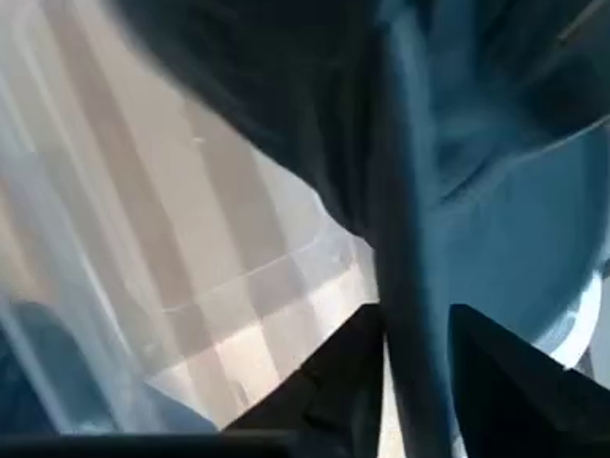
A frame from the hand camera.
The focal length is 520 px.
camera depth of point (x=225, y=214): 10.9 inches.
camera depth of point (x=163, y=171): 10.3 inches.
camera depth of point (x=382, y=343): 3.6 inches.
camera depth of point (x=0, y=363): 8.7 inches.
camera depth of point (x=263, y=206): 11.3 inches.
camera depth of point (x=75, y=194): 9.7 inches.
